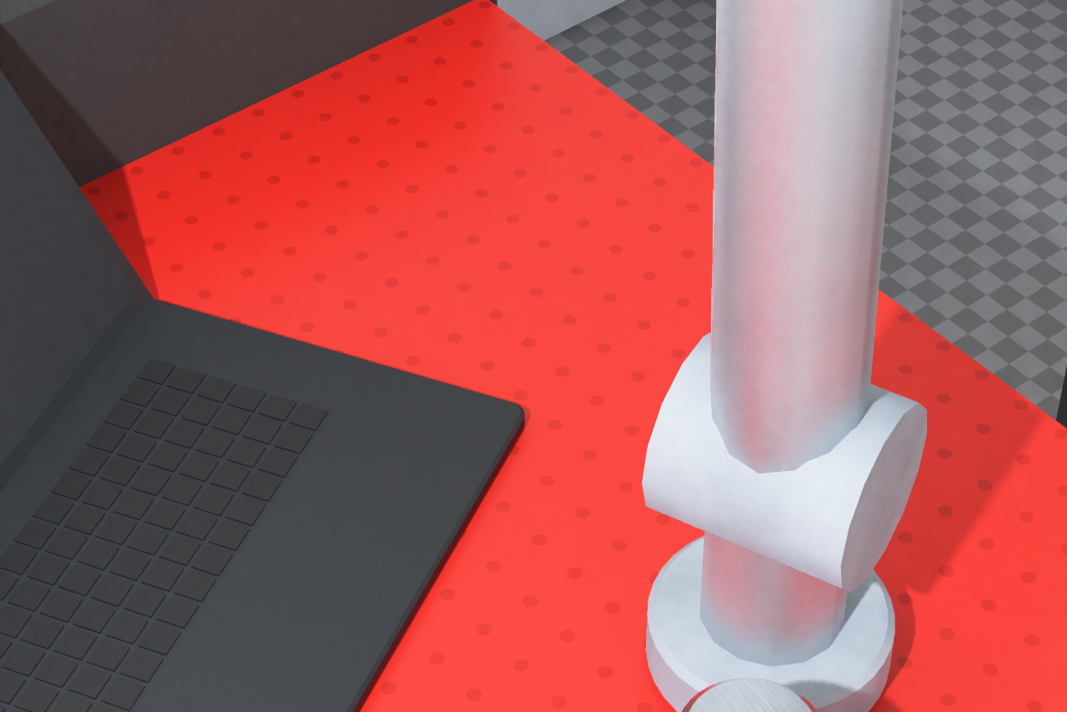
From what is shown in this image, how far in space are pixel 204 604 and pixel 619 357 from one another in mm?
292

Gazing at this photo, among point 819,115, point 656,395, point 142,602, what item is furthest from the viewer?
point 656,395

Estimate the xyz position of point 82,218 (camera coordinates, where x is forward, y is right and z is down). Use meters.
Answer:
(1.437, -0.254, -0.078)

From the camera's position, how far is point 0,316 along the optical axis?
1.377m

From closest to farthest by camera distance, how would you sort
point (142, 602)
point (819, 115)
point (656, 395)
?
point (819, 115)
point (142, 602)
point (656, 395)

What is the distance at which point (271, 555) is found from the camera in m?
1.330

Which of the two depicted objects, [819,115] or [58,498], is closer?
[819,115]

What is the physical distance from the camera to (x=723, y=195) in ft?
3.450

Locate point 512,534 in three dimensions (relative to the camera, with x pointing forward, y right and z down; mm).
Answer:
(1356, -11, 95)

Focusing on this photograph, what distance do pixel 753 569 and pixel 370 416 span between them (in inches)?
11.34

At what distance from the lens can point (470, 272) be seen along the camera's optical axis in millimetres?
1507

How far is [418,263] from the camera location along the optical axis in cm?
151.3

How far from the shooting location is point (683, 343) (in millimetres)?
1462

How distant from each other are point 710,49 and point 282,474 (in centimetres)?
191.7

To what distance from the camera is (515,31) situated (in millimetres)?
1678

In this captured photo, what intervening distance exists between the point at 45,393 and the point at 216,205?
20.5 centimetres

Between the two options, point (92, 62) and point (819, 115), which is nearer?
point (819, 115)

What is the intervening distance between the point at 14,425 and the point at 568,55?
1890 mm

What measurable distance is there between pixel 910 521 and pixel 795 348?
0.302 meters

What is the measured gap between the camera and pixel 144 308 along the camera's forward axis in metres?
1.468

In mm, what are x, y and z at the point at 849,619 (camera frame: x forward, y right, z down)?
(1267, 157, 131)

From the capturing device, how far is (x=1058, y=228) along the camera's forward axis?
2.951 meters
